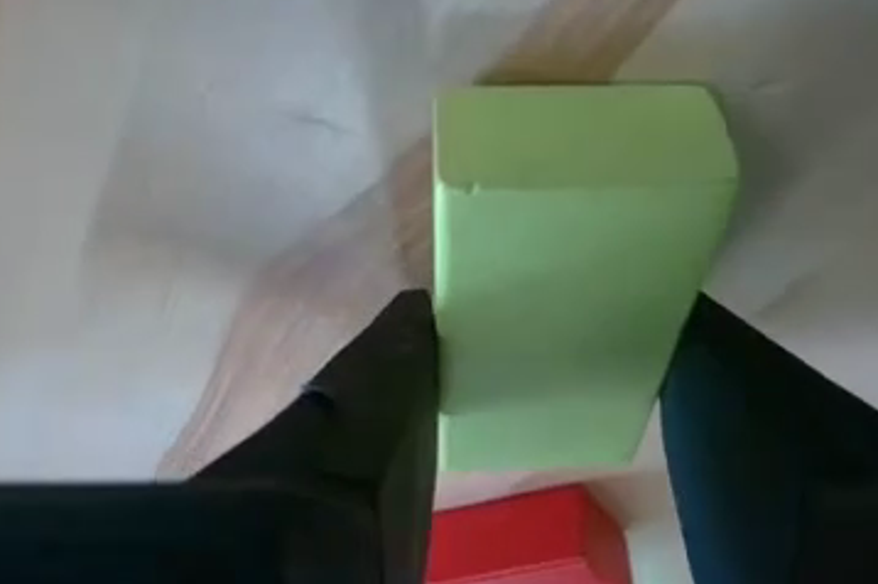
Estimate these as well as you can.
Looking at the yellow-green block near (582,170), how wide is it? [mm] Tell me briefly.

The yellow-green block near (582,170): about 29 mm.

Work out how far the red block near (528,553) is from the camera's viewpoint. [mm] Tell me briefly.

Maybe 153 mm.

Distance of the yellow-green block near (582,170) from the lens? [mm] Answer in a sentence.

It's 77 mm away.

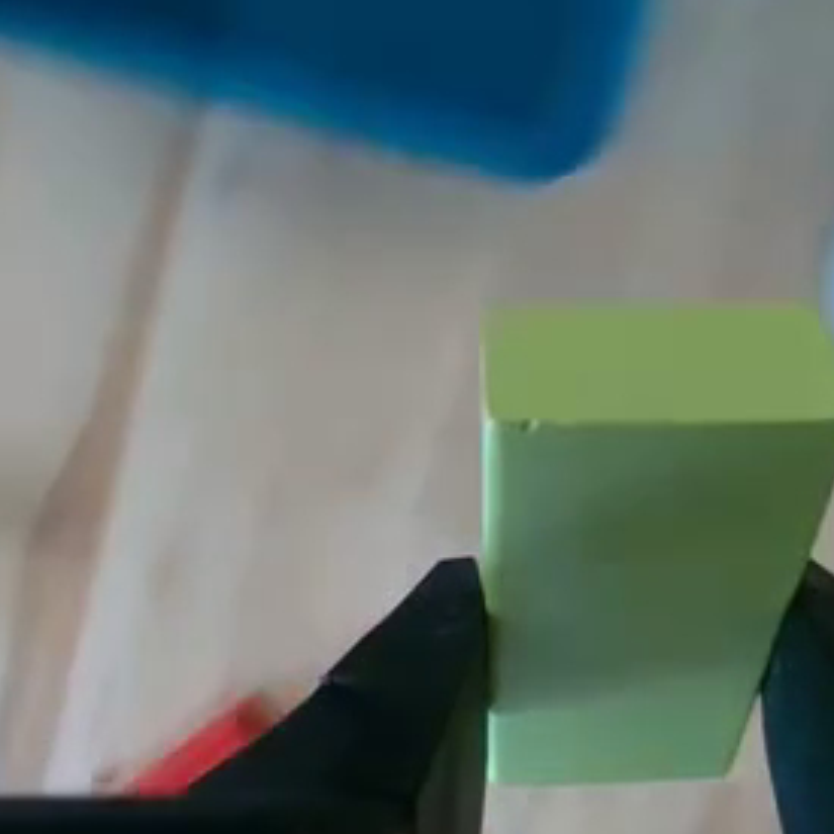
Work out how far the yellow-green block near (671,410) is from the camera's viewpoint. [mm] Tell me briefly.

Maybe 78 mm.

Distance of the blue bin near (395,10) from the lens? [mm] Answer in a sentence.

It's 261 mm away.

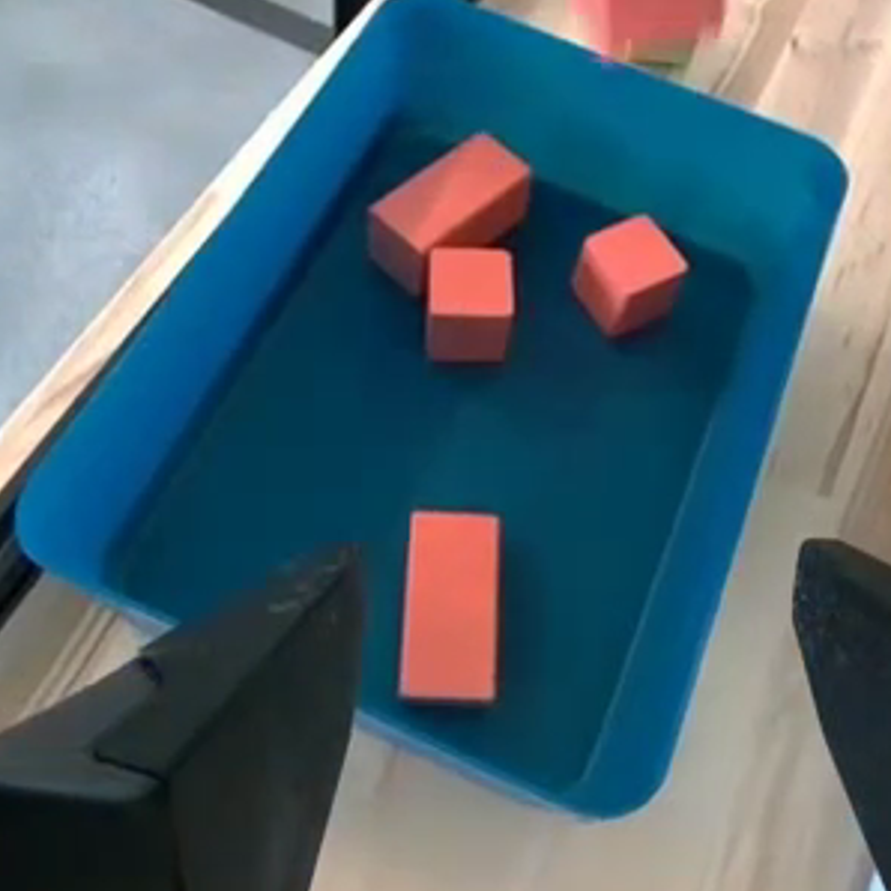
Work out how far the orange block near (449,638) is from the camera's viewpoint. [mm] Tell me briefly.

Maybe 300 mm.

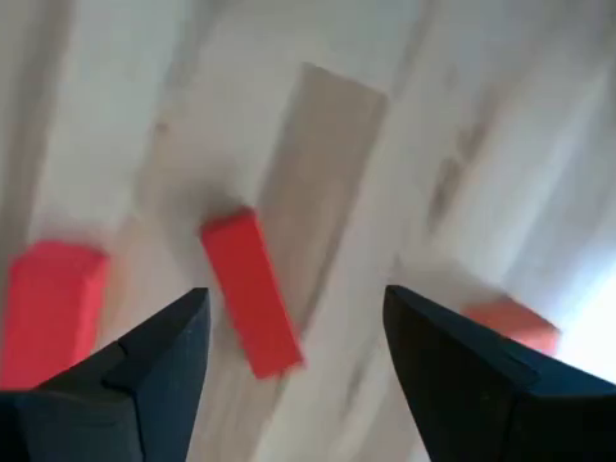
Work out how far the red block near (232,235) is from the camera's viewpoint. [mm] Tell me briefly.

Maybe 176 mm.

